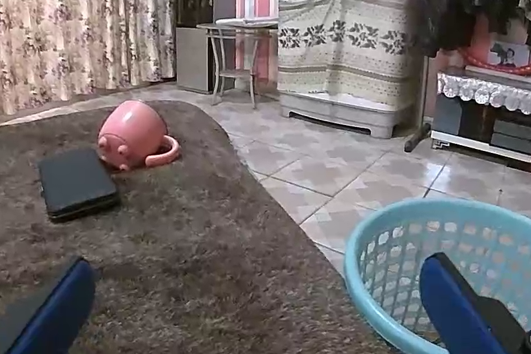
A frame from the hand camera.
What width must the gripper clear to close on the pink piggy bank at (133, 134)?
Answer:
Around 9.1 centimetres, I'd say.
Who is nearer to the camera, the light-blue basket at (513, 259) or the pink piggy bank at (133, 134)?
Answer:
It's the light-blue basket.
